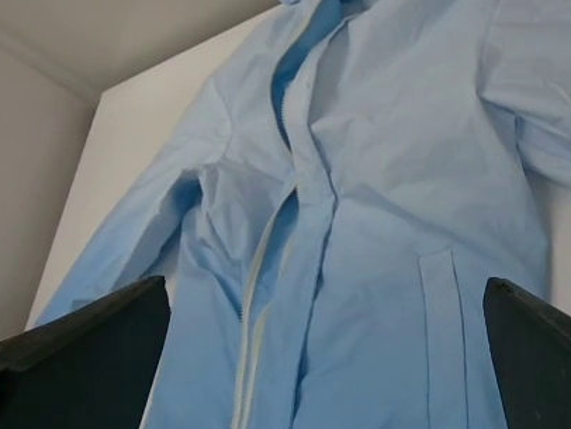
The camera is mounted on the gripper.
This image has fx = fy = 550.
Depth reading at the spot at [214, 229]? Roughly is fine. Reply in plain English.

The spot at [214, 229] sits 24 inches from the camera.

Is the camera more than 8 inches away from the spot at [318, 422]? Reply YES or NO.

YES

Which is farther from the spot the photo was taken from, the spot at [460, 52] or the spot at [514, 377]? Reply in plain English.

From the camera's viewpoint, the farther of the spot at [460, 52] and the spot at [514, 377] is the spot at [460, 52].

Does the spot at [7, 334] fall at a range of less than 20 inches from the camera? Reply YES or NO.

NO

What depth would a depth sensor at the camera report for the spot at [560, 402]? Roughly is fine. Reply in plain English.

From the lens, the spot at [560, 402] is about 4 inches away.

